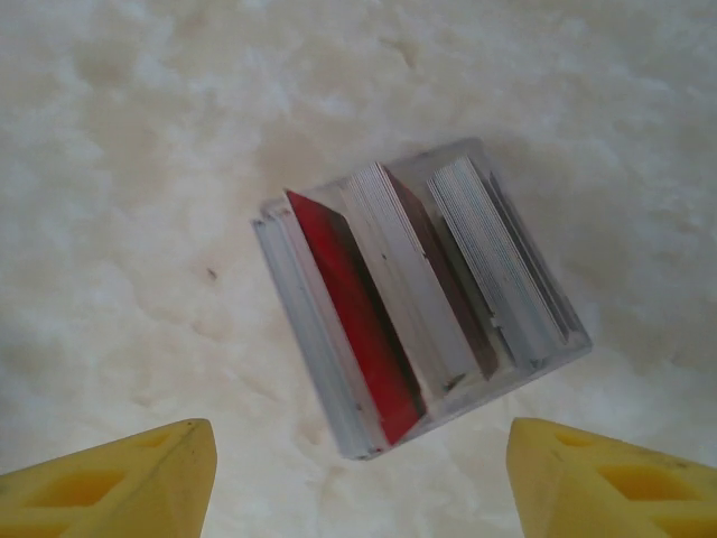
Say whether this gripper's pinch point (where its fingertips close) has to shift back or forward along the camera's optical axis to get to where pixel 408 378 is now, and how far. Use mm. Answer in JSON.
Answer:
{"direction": "forward", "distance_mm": 64}

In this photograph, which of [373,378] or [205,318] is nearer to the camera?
[373,378]

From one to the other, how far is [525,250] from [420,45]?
6.17 inches

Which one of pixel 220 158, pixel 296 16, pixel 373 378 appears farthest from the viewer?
pixel 296 16

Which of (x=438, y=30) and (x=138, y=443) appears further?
(x=438, y=30)

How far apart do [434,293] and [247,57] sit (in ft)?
0.651

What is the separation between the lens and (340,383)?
0.142 metres

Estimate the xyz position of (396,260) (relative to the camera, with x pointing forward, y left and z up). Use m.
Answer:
(0.160, -0.014, 0.005)

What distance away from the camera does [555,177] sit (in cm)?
23.9

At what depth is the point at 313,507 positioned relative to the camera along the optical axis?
0.673 ft

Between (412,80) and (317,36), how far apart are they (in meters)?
0.065

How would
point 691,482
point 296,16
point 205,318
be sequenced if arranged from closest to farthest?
1. point 691,482
2. point 205,318
3. point 296,16

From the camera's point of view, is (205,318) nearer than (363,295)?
No

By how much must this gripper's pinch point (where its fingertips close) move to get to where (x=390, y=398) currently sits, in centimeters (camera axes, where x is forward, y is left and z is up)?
(5.1, -1.0, -0.6)

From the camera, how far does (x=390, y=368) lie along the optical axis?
152 millimetres

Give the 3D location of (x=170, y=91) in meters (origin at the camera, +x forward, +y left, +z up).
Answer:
(0.261, 0.112, 0.109)

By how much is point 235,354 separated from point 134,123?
0.150m

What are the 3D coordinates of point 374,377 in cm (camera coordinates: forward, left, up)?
(14.4, -0.5, -3.4)

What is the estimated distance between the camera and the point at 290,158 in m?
0.247

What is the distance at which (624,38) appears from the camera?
258 mm

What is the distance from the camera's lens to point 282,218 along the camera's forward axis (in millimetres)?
157

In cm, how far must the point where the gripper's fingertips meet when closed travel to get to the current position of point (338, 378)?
4.9

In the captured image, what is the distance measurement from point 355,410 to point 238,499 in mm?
110

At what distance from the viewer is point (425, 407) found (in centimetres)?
15.7

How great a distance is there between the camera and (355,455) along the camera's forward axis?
136 millimetres

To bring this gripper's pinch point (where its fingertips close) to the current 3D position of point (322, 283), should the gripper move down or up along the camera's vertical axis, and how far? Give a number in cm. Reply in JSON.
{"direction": "up", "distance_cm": 3.2}

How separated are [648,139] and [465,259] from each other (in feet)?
0.494
